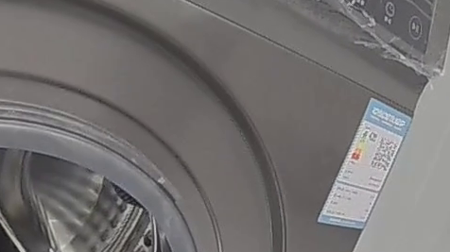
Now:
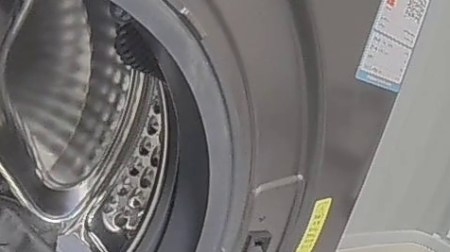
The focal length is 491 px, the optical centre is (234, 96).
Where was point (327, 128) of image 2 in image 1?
out of view
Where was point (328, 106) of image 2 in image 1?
[291, 244]
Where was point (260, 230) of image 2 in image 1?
out of view
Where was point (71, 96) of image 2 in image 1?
[84, 194]
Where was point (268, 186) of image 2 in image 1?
out of view
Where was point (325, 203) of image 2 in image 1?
out of view
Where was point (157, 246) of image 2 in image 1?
out of view
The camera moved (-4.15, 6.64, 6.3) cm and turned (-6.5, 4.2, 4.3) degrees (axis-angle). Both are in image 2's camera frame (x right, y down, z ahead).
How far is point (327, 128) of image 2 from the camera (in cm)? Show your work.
Same point in image 1: out of view, so can't triangulate
Estimated depth ≈ 34.8 cm
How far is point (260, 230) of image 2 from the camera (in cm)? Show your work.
Same point in image 1: out of view, so can't triangulate
Estimated depth ≈ 34.7 cm
